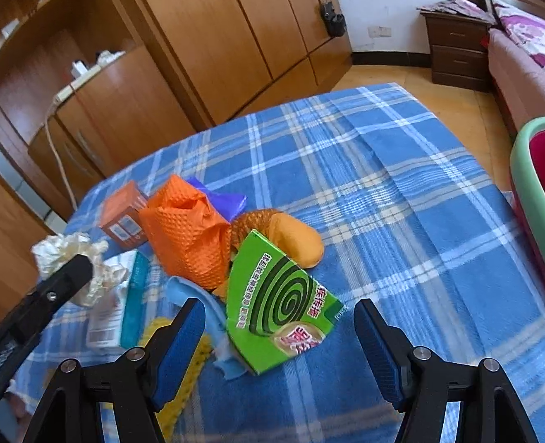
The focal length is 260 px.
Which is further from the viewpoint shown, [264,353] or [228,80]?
[228,80]

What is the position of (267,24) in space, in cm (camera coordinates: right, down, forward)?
(-3.0, -87.7, 88.6)

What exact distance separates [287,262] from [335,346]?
5.2cm

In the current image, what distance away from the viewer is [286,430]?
0.319ft

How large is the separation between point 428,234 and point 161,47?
0.827 metres

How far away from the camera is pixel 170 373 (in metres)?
0.072

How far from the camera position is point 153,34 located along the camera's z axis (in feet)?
1.810

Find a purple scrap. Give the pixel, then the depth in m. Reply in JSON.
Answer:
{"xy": [221, 200], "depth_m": 0.196}

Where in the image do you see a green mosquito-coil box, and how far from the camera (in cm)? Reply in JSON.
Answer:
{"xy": [283, 304], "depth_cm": 13.0}

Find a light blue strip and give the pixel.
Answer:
(205, 300)

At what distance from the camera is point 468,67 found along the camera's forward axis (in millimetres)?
1019

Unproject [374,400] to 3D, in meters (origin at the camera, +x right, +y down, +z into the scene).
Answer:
(0.049, 0.086, 0.094)

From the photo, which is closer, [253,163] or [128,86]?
[253,163]

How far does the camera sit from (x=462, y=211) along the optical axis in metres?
0.138

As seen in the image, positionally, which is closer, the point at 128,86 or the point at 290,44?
the point at 128,86

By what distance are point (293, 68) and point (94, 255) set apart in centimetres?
127.1

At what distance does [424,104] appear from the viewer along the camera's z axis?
3.815ft

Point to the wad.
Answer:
[60,248]

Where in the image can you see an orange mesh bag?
(188,238)

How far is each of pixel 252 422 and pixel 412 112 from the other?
0.991 feet

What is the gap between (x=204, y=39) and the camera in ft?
2.227

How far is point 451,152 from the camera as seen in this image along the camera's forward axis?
173 millimetres
